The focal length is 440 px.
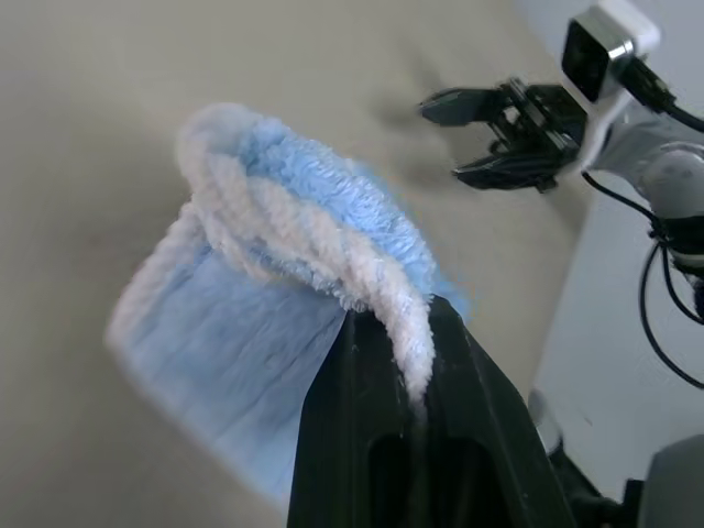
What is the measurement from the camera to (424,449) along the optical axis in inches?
2.43

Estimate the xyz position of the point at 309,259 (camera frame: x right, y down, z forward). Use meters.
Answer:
(-0.007, -0.001, 0.073)

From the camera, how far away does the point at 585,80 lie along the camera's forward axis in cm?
26.8

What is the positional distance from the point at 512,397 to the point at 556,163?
26.8cm

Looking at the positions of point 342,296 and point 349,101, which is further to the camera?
point 349,101

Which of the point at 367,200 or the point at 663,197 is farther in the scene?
the point at 663,197

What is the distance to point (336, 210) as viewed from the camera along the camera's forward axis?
3.33 inches

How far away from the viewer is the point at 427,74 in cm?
39.2

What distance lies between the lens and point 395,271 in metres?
0.071

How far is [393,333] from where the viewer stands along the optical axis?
0.220ft

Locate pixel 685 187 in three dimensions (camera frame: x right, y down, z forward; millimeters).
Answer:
(242, -57, 311)

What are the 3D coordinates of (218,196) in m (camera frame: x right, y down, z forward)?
(-0.024, -0.013, 0.078)

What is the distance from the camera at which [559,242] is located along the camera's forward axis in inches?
16.08

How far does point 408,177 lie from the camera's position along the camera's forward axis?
1.048 feet

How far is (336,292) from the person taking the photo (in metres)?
0.073

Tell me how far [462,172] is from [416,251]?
0.215 meters

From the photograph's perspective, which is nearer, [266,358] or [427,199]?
[266,358]

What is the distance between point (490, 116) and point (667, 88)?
10.5cm

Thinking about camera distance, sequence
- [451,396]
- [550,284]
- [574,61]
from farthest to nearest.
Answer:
1. [550,284]
2. [574,61]
3. [451,396]

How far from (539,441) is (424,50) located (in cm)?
41.9

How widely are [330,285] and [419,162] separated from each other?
0.278 metres

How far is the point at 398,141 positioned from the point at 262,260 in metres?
0.271

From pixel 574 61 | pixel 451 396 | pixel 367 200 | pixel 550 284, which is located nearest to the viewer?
pixel 451 396
